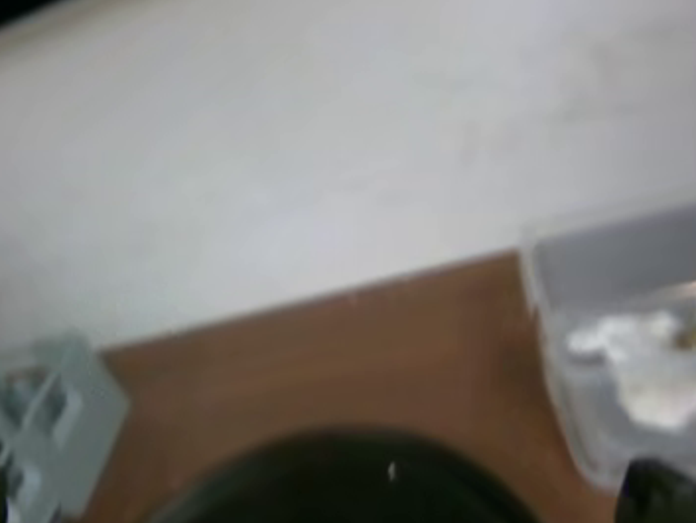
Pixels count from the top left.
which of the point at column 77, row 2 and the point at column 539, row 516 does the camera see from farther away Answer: the point at column 77, row 2
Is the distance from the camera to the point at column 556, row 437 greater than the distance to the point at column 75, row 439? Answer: no
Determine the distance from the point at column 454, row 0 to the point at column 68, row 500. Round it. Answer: about 56 cm
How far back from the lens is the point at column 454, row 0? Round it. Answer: about 57 cm
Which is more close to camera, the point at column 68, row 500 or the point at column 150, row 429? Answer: the point at column 68, row 500
